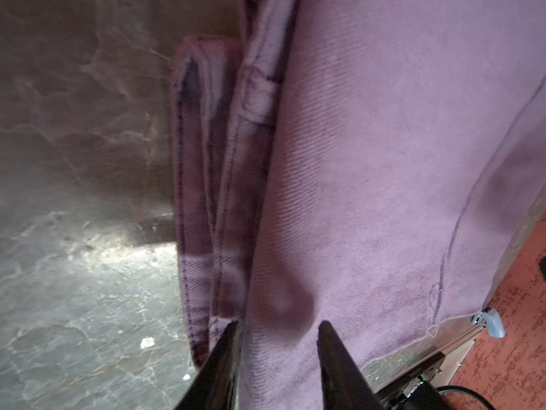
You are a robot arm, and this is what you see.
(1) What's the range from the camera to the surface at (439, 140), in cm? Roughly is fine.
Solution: 11
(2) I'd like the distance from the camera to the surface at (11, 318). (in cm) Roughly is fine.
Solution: 9
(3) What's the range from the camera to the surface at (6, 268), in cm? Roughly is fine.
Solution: 9
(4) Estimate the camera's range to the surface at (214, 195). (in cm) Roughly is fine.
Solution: 10
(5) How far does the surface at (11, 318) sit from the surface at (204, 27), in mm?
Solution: 129
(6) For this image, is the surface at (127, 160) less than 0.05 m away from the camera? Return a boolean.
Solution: false
